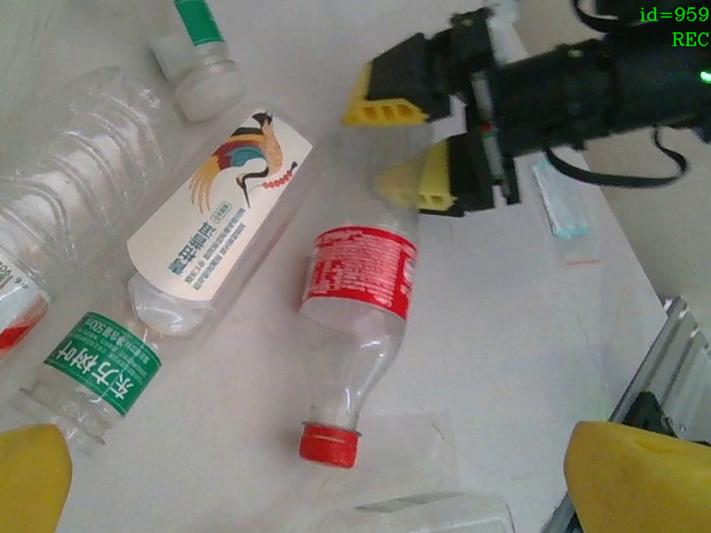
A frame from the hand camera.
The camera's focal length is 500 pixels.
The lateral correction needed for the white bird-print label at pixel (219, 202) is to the left.
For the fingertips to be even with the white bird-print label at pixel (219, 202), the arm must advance 0.153 m.
